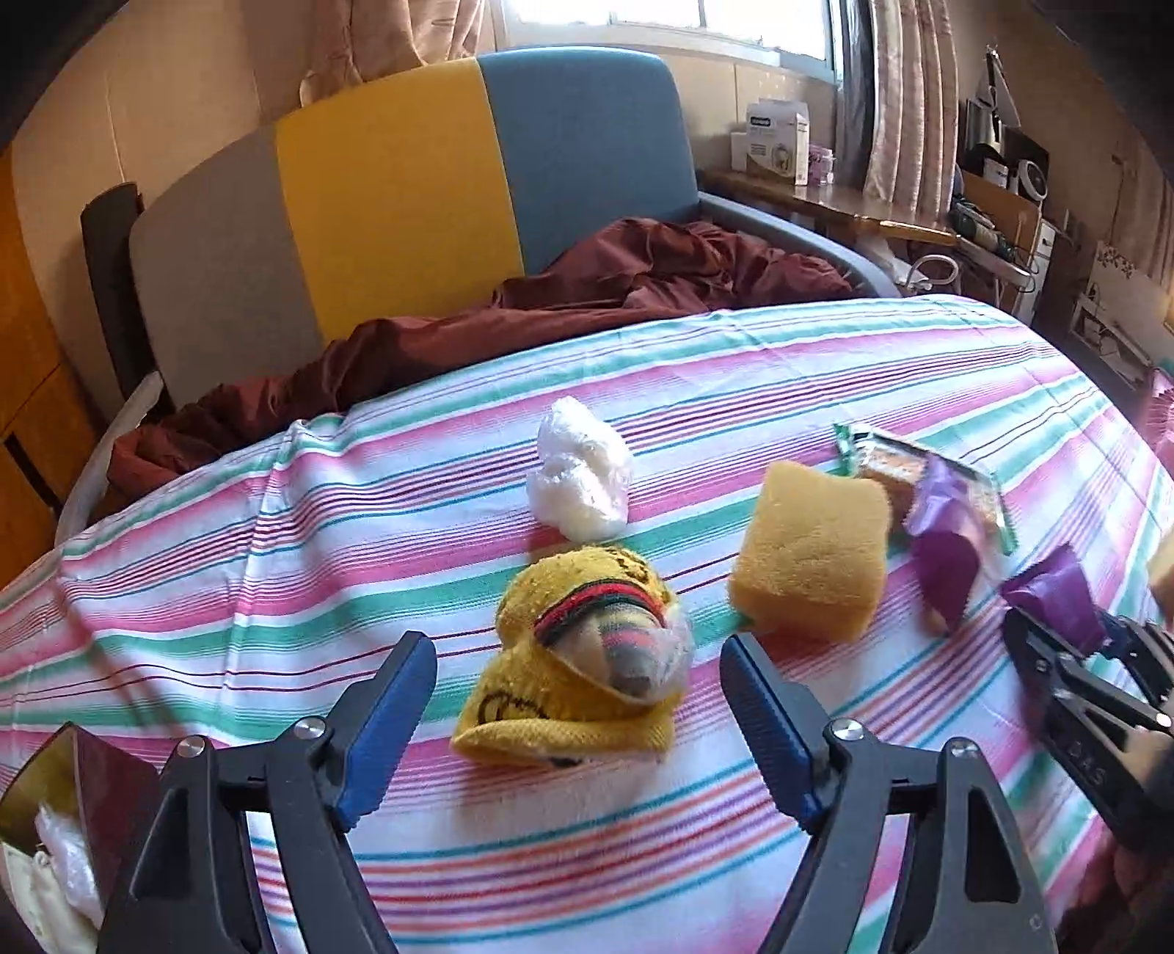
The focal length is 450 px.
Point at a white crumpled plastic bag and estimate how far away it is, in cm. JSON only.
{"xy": [580, 478], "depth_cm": 17.3}
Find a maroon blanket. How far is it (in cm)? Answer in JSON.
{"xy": [661, 272], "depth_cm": 45.7}
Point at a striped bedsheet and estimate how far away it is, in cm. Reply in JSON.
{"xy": [294, 588], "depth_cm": 18.5}
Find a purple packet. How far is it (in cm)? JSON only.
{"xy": [947, 544], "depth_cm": 13.4}
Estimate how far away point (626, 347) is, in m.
0.296
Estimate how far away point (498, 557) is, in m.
0.186
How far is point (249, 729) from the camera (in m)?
0.133
